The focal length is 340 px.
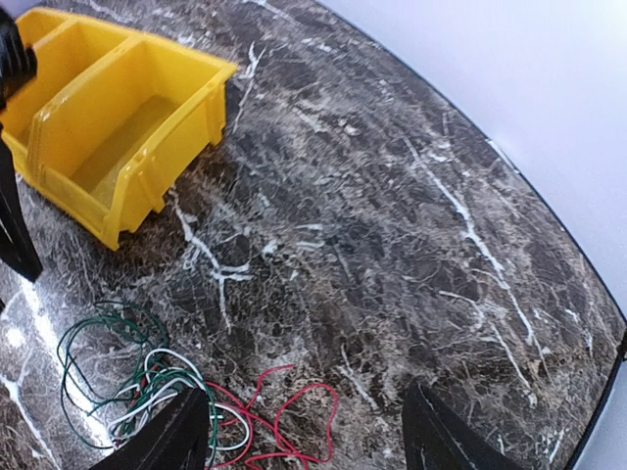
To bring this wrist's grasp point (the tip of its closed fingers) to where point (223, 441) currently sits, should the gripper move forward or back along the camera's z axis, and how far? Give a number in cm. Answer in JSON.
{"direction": "forward", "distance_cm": 11.9}

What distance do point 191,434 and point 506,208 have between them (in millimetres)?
394

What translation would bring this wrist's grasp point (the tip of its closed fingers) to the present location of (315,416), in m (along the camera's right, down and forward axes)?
(0.008, 0.086, 0.137)

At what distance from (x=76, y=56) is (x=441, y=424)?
0.47 metres

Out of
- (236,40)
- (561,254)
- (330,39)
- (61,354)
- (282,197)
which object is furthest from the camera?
(330,39)

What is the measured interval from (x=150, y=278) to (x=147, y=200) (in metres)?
0.06

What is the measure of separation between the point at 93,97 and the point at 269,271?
0.23m

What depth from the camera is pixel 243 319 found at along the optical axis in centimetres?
25.4

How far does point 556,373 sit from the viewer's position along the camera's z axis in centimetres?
27.2

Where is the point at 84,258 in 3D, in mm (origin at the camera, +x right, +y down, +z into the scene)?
(-192, 19, 250)

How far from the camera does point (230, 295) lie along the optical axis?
0.856 ft

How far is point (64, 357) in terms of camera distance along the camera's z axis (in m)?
0.21

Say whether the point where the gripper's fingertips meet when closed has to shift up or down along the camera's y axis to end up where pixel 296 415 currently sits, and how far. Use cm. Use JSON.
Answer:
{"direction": "down", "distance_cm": 8.4}

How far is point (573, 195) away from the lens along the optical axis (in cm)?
35.2

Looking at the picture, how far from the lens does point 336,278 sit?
0.28 metres

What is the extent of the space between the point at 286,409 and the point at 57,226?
0.852ft

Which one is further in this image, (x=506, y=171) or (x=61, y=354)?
(x=506, y=171)

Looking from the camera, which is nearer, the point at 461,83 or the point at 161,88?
the point at 161,88

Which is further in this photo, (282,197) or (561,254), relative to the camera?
(561,254)

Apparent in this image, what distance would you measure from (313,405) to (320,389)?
0.01 meters

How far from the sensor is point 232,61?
377 millimetres

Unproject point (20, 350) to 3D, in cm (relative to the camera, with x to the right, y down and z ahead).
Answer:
(-24.4, 9.8, 20.5)

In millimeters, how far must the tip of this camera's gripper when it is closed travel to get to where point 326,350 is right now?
166

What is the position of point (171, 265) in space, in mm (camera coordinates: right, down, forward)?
(-109, 25, 262)

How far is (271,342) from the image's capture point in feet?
0.82

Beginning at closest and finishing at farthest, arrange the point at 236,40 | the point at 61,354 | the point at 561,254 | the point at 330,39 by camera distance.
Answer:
1. the point at 61,354
2. the point at 561,254
3. the point at 236,40
4. the point at 330,39

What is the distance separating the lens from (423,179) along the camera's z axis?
343 millimetres
